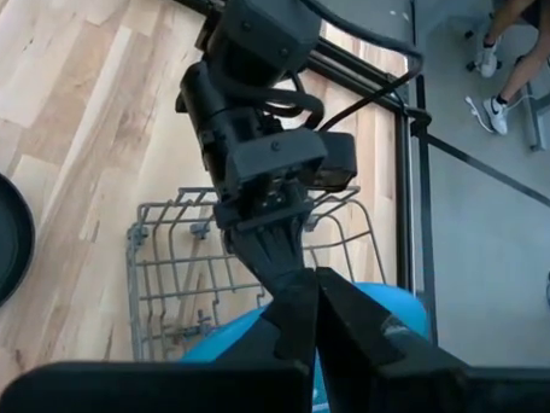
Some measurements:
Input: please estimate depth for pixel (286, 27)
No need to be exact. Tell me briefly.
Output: Roughly 24 centimeters from the viewpoint.
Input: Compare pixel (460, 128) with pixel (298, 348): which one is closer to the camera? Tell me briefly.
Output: The nearer one is pixel (298, 348).
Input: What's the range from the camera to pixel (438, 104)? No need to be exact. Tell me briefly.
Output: Looks like 234 centimeters.
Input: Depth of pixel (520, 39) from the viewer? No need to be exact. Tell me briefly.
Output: I'd say 295 centimeters.
